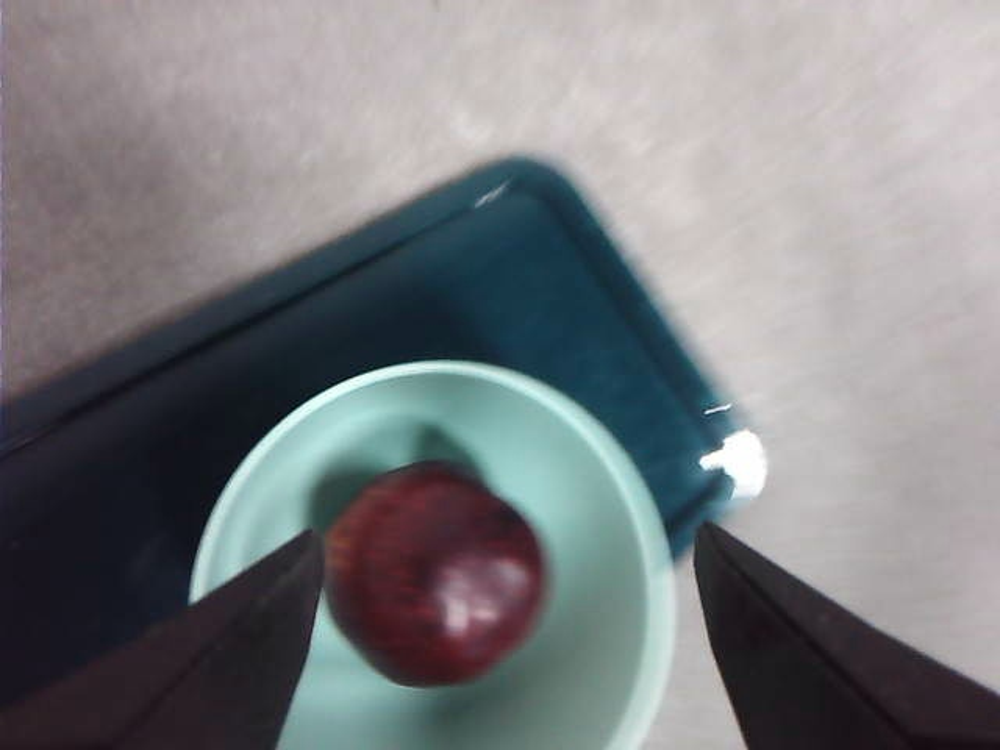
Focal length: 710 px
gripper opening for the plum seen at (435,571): 6 cm
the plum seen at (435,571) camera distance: 18 cm
